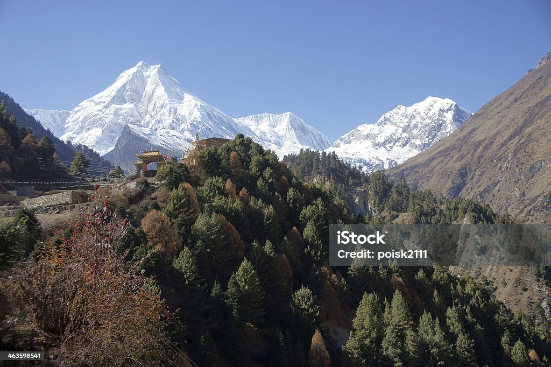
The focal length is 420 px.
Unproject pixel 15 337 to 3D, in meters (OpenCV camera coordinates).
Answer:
(-6.77, 4.00, 10.96)

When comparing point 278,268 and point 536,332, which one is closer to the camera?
point 278,268

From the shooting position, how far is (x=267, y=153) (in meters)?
68.5

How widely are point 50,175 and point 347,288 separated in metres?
44.2

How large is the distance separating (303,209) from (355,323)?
57.9ft

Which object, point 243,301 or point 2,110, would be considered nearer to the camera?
point 243,301

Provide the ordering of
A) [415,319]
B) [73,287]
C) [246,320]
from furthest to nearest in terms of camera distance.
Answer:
1. [415,319]
2. [246,320]
3. [73,287]

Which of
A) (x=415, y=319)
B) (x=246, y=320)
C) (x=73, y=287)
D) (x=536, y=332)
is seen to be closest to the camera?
(x=73, y=287)

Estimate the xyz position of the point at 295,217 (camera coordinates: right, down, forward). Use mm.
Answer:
(2650, 4487, 55344)

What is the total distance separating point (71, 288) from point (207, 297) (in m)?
25.3

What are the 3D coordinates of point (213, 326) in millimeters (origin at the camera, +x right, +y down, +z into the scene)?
(-4993, 11622, 34156)

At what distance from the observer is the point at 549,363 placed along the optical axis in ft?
176

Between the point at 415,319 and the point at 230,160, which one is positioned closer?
the point at 415,319

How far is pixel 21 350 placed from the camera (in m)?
10.9

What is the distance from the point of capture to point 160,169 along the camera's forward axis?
4981 centimetres

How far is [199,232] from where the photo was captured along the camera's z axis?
129 ft

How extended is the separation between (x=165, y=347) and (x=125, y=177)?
139 feet

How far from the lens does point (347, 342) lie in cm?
3831

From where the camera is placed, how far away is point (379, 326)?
40375mm

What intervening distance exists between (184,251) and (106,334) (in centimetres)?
2475

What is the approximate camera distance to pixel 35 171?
58.4 meters

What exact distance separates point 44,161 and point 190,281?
131ft

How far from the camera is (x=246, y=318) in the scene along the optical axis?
35938mm
